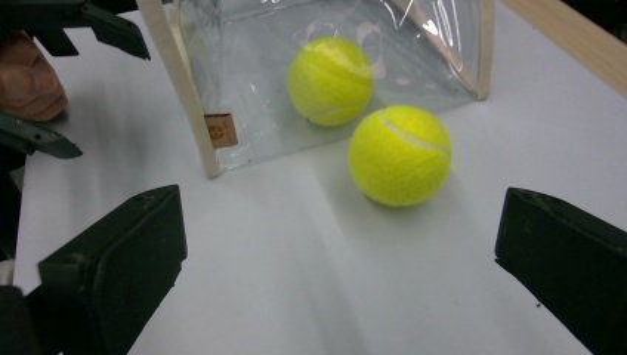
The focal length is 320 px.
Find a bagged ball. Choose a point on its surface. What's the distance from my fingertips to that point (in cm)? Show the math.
Where the fingertips would meet: at (338, 195), depth ≈ 11.2 cm
Bagged ball: at (330, 80), depth ≈ 22.2 cm
Ahead = object depth - fingertip depth = 22.2 - 11.2 = 11.0 cm
Right of the fingertips ≈ 0.3 cm
Down from the fingertips ≈ -7.3 cm
Straight-line distance = √(ahead² + right² + down²) = √(11.0² + 0.3² + (-7.3)²) = 13.2 cm
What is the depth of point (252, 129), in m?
0.274
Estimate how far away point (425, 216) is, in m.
0.228
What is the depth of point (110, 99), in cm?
29.7
